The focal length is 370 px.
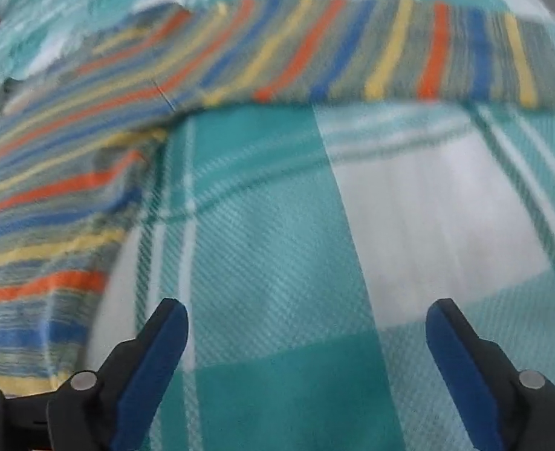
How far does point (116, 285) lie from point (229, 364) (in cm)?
6.9

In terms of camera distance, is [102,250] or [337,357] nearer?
[337,357]

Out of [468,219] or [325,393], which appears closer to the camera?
[325,393]

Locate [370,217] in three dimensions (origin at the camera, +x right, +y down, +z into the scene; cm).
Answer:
(3.8, -0.3, 15.2)

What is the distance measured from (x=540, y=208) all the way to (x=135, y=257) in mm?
185

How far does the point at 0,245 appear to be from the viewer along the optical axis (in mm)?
199

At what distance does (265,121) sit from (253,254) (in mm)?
83

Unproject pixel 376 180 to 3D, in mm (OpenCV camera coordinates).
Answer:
(44, -20, 161)

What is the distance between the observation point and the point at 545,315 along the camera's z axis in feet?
0.357

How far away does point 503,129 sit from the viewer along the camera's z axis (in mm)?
156

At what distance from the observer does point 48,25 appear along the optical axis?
1.474 feet

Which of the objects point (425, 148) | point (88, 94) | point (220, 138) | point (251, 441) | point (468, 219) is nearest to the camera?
point (251, 441)

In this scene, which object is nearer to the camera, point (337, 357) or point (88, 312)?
point (337, 357)

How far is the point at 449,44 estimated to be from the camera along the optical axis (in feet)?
0.644

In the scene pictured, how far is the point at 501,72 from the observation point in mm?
175

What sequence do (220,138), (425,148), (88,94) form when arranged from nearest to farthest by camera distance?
(425,148) → (220,138) → (88,94)

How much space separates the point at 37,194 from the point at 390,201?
0.221 meters

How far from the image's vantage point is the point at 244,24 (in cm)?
26.0

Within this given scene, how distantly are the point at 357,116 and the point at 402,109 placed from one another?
25mm

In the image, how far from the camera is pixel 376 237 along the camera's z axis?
146 millimetres

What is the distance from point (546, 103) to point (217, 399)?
0.701 feet

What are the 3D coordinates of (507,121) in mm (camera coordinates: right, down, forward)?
(116, -52, 158)

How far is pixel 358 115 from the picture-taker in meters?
0.185
